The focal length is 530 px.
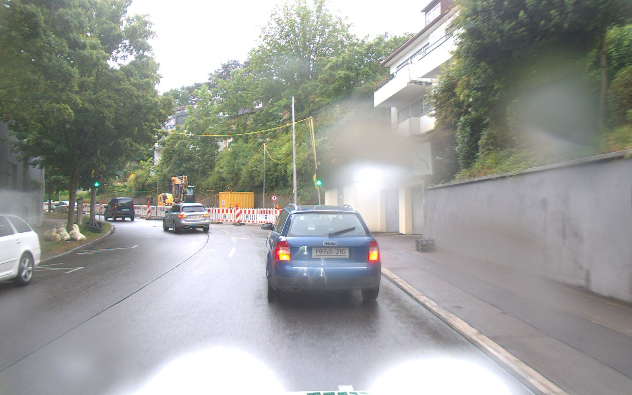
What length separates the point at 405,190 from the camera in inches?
923

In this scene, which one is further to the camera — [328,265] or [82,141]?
[82,141]

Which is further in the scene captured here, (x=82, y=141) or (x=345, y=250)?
(x=82, y=141)

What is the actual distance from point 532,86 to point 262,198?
33.4m

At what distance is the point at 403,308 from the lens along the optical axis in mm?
7223

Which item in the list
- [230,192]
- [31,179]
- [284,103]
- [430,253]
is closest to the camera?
[430,253]

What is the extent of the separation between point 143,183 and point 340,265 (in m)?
63.3

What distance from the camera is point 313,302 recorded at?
23.8 ft

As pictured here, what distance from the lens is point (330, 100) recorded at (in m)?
41.4

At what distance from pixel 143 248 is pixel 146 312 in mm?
12400

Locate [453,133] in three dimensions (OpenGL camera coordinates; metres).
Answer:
(3.96, 1.75, -15.96)

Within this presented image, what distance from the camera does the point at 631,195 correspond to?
7009mm

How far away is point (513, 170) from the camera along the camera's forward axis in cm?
1078

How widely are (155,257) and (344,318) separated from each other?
9736 millimetres

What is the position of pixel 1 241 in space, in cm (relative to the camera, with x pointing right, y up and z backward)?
(-589, -83, -980)

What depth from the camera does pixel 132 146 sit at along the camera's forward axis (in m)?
30.0

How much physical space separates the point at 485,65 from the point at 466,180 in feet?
9.67

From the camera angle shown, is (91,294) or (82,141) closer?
(91,294)

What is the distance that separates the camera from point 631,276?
6984 mm

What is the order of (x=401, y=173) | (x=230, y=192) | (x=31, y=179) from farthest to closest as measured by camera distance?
1. (x=230, y=192)
2. (x=31, y=179)
3. (x=401, y=173)

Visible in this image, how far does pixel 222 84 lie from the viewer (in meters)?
55.3

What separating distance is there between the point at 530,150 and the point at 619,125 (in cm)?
220

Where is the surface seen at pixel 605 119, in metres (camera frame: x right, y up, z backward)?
(5.64, 1.40, -10.54)
